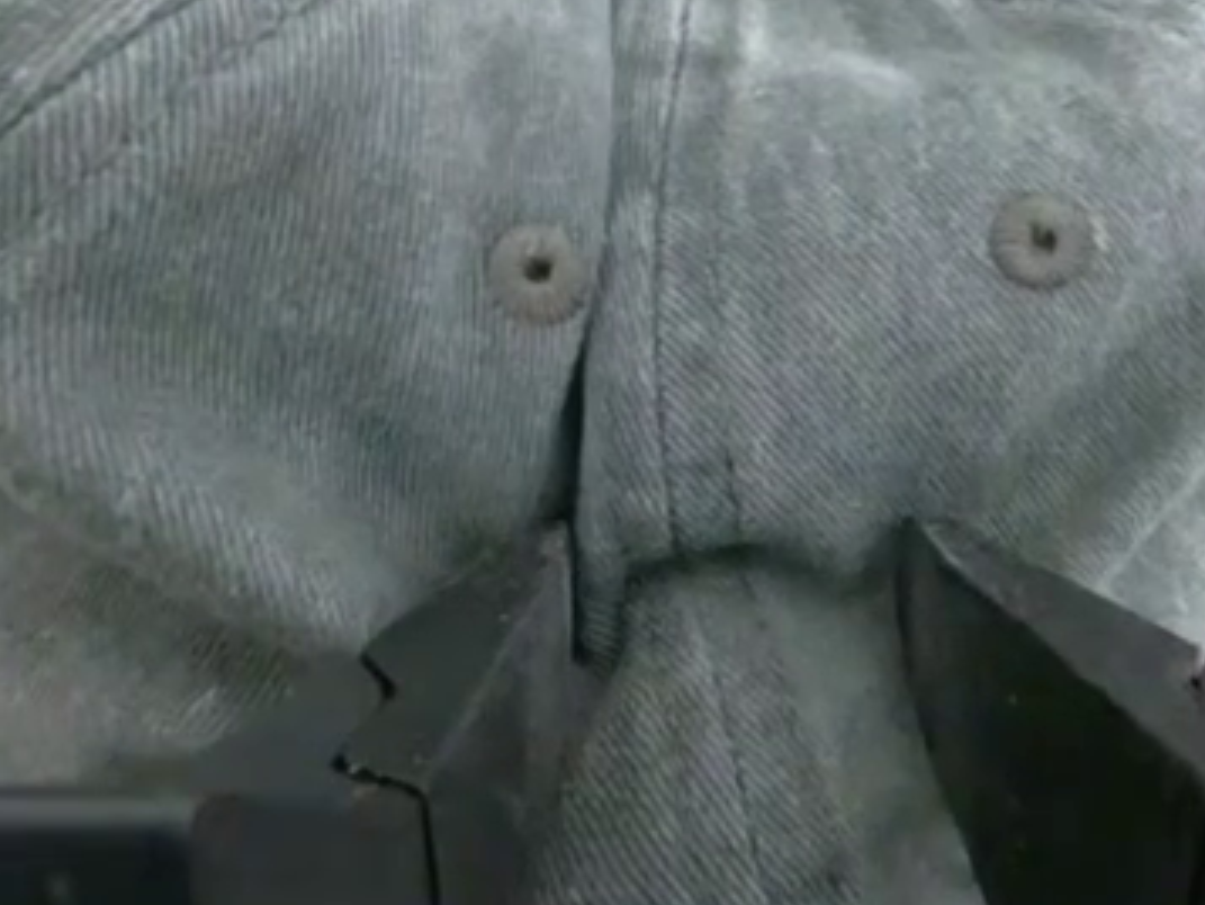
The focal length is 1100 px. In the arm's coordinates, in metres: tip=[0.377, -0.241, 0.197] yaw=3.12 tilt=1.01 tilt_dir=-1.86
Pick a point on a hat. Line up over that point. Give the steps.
Hat: pixel (356, 163)
Where the gripper would land: (733, 565)
Error right in the picture ≈ -0.045 m
Error up in the picture ≈ 0.024 m
Picture right, in the arm's axes = (cos(yaw), sin(yaw)) = (cos(3.12), sin(3.12)) = (-1.000, 0.022)
Picture up, in the arm's axes = (-sin(yaw), cos(yaw)) = (-0.022, -1.000)
Move = error right × picture right + error up × picture up = -0.045 × (-1.000, 0.022) + 0.024 × (-0.022, -1.000) = (0.044, -0.025) m
New position = tip + move = (0.377, -0.241) + (0.044, -0.025) = (0.421, -0.266) m
Distance to move = √(0.044² + (-0.025)²) = 0.051 m
Lined up to begin with (within 0.02 m)? 0.051 ≥ 0.02, so no
